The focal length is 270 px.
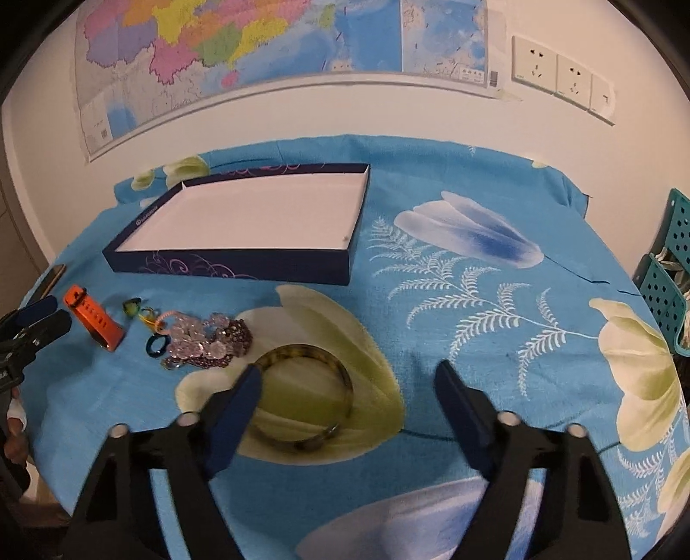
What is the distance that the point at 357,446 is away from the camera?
0.12 meters

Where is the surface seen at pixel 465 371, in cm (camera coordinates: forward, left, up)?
(13.8, -6.9, -4.3)

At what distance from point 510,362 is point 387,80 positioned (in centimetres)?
40.1

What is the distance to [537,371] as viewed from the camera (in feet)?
0.43

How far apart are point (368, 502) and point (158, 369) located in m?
0.16

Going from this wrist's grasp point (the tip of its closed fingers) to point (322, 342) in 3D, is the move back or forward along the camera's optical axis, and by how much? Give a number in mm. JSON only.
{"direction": "forward", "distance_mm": 31}

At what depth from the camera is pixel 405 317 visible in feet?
0.56

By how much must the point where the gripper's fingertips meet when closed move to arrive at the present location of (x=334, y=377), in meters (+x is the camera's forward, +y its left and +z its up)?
(0.015, 0.008, -0.008)

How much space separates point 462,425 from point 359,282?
0.13 metres

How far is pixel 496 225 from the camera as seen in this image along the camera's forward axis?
0.25m

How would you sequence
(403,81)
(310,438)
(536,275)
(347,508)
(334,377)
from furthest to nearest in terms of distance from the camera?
(403,81), (536,275), (334,377), (310,438), (347,508)

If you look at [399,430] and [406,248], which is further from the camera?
[406,248]

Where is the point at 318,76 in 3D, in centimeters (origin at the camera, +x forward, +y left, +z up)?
(29.8, 4.3, 33.9)

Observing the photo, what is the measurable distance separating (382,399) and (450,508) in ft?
0.23

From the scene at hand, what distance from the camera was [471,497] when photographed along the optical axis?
8.9 centimetres

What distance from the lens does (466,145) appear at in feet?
1.12

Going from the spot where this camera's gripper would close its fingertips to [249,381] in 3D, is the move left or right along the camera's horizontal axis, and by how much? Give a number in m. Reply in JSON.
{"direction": "left", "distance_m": 0.040}

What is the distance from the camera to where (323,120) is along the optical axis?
0.35m

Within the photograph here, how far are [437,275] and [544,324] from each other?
0.306 feet

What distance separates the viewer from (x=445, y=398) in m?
0.10

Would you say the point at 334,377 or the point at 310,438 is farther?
the point at 334,377

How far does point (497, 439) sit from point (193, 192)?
45.2 cm

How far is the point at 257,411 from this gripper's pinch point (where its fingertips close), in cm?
5.6

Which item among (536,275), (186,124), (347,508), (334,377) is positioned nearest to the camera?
(347,508)

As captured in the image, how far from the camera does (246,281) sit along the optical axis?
0.20 metres

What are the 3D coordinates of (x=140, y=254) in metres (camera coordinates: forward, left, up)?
(0.201, 0.203, 0.043)

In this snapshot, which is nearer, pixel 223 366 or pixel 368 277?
pixel 223 366
